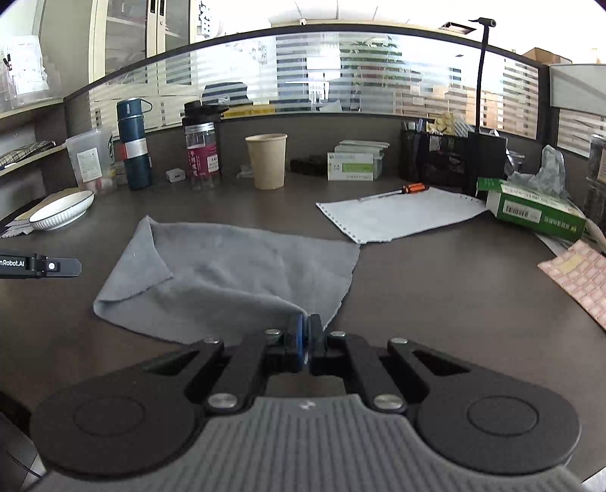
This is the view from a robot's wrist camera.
The range offset of pixel (298, 119) beyond pixel (270, 148) is 12 centimetres.
The range offset of pixel (284, 16) beyond pixel (421, 284) is 309 centimetres.
The range offset of the dark brown desk at (455, 288) beyond pixel (478, 333) is 5 centimetres.
The range offset of pixel (519, 357) beyond pixel (267, 339) is 5 centimetres.
The straight-line distance between the dark brown desk at (455, 288) and pixel (284, 16) is 491 centimetres.
Measured in 3D, the distance from pixel (267, 339) to pixel (478, 333) is 17 centimetres.
From pixel (298, 119) to pixel (519, 357) it is 59 centimetres.
Going straight from pixel (270, 148) to pixel (421, 284) covers 35 centimetres.
